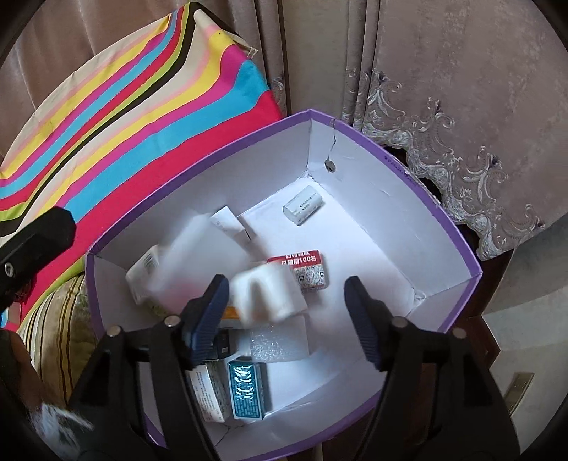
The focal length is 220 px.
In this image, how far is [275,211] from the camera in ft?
0.968

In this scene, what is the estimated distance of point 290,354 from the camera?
193mm

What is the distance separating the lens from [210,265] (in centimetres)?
19.6

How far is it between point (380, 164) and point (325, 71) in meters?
0.729

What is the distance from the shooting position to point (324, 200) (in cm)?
29.8

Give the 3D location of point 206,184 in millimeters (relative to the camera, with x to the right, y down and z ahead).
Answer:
(-85, -40, 217)

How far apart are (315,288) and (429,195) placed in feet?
0.492

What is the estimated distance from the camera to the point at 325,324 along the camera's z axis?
0.225 metres

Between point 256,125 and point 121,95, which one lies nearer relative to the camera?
point 256,125

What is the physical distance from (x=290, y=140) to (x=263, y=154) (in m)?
0.036

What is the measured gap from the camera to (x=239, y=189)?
10.06 inches

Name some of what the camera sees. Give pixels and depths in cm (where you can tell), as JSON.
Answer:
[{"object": "purple-rimmed cardboard box", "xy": [435, 239], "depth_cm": 17.3}, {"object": "teal packet", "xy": [244, 394], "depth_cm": 17.1}, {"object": "blurred white pack", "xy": [265, 296], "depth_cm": 15.7}, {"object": "grey velvet curtain", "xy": [462, 88]}]

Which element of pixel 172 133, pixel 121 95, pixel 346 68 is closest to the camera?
pixel 172 133

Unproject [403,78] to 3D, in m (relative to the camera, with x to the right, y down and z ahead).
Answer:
(0.411, -0.505, 0.566)

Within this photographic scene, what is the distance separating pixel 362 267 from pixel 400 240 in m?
0.058

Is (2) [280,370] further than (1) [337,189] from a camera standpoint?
No

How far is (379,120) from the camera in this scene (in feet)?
2.502

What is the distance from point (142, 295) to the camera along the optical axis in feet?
0.630
